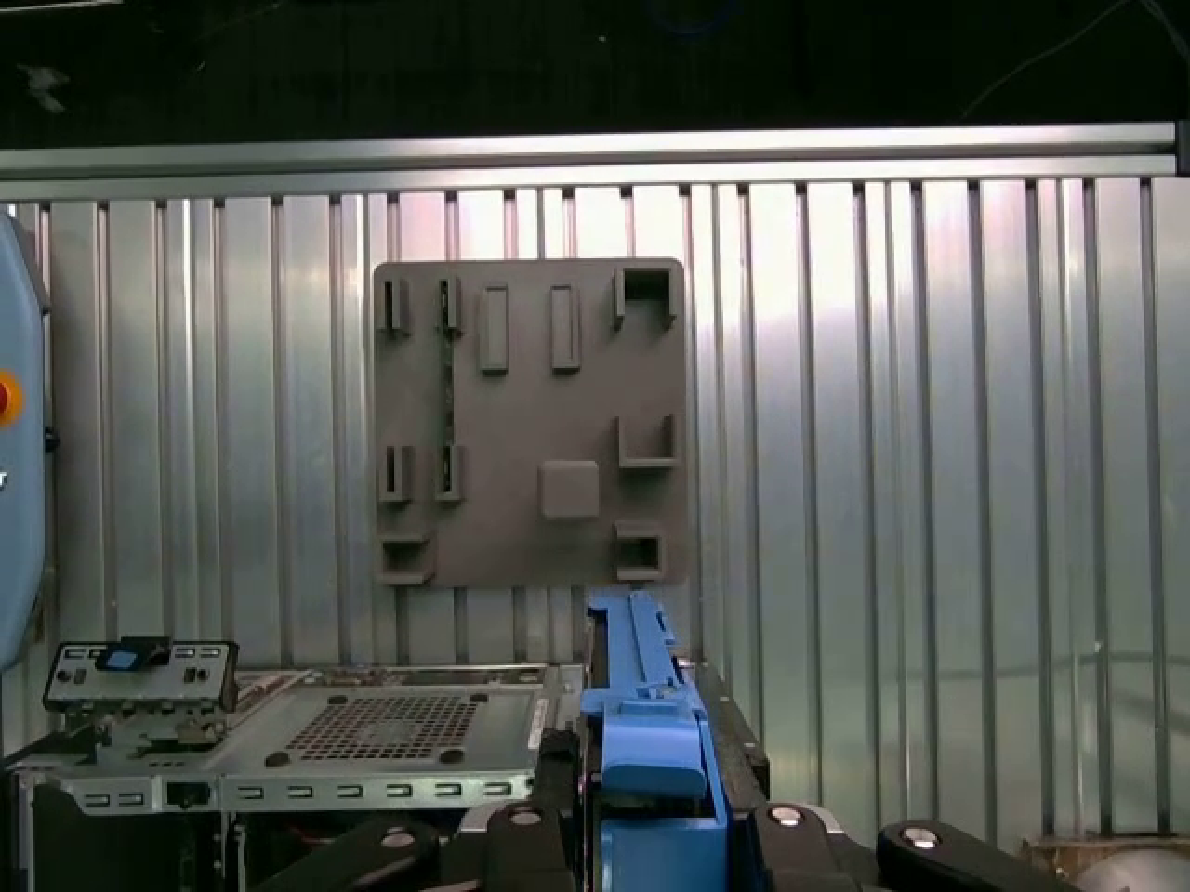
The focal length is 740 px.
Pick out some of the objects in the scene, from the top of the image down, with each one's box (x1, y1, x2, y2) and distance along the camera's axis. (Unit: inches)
1. gray plastic fixture plate: [374, 258, 688, 587]; 19.1 in
2. round metal object: [770, 807, 803, 827]; 4.3 in
3. round metal object: [902, 827, 941, 851]; 4.0 in

